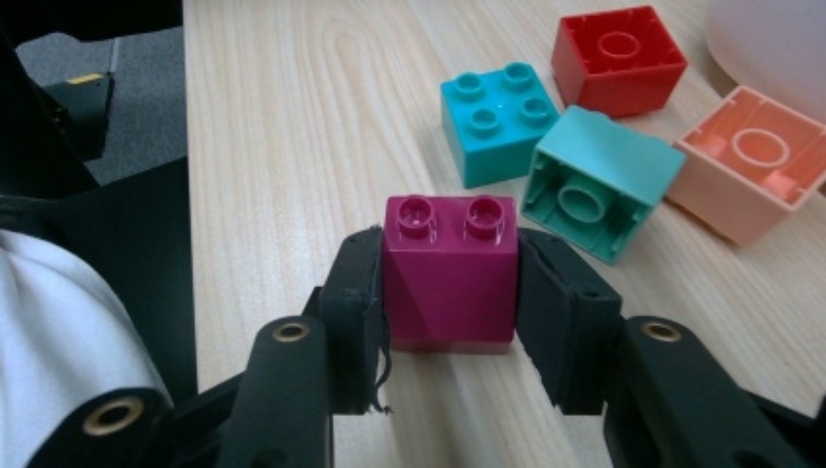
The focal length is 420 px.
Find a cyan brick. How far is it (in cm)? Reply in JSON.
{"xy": [497, 121], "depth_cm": 12.4}
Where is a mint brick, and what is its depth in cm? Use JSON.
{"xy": [599, 180], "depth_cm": 10.1}
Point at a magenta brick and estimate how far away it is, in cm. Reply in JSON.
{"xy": [449, 272], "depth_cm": 9.0}
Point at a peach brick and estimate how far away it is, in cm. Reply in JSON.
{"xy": [756, 162], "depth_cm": 10.9}
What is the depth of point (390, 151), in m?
0.152
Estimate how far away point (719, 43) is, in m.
0.142
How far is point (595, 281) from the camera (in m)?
0.074
